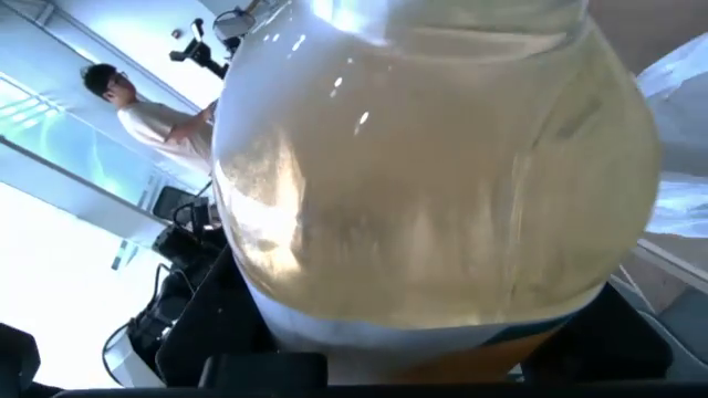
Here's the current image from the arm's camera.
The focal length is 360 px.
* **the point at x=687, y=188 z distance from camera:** 0.48 metres
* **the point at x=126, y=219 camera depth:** 2.99 metres
